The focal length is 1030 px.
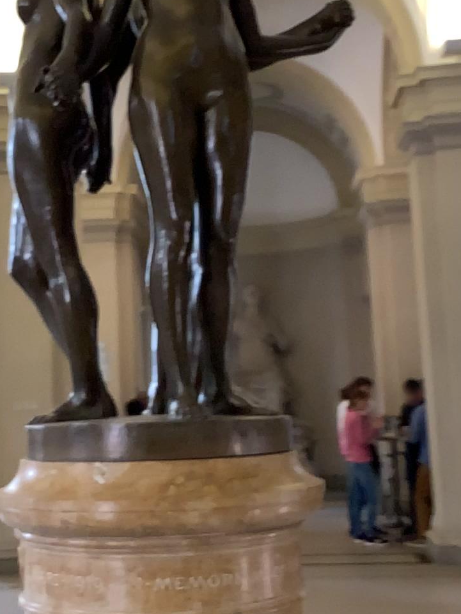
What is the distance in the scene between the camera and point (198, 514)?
4.83ft

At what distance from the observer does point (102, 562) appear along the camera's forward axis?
150 cm

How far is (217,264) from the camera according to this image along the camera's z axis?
5.41ft

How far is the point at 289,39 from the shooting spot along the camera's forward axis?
185 cm

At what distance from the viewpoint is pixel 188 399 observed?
1650 millimetres

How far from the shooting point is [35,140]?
1.65 m

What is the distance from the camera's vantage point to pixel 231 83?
63.8 inches

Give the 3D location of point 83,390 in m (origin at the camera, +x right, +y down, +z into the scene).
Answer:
(-0.24, 0.13, 1.67)

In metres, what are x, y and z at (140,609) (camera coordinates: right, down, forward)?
(-0.13, 0.43, 1.49)

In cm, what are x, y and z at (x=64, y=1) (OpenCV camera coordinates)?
(-28, -51, 169)

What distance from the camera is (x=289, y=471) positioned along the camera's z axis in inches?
62.8

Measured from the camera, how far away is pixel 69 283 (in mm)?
1674
